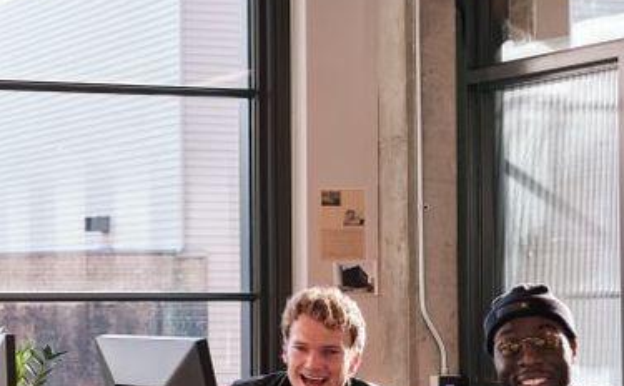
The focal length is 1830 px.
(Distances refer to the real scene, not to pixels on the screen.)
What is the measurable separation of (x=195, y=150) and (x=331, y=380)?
7.55 ft

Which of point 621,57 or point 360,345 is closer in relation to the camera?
point 360,345

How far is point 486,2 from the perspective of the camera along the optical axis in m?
6.60

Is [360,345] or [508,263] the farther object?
[508,263]

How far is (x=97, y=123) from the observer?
21.5 ft

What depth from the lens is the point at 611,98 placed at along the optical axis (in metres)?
5.92

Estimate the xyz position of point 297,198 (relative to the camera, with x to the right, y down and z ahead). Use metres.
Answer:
(-0.05, 0.02, 6.68)

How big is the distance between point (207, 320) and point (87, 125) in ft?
2.72

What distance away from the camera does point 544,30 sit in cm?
628

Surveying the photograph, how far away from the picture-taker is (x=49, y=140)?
6.47 meters

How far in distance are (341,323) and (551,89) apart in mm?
1985

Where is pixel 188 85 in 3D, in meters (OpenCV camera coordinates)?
(-0.45, -0.39, 6.66)

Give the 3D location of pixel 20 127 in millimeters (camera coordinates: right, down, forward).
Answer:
(-1025, -231, 6424)

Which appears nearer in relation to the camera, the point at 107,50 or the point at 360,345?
the point at 360,345

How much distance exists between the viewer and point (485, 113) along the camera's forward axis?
6.60 meters

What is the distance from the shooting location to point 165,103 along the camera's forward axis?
6639 mm

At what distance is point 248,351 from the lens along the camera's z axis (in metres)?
6.70

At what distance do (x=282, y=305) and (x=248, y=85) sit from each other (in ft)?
2.69

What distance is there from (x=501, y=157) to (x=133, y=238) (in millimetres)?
1348

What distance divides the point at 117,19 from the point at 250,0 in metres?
0.51

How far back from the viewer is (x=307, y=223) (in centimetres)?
659
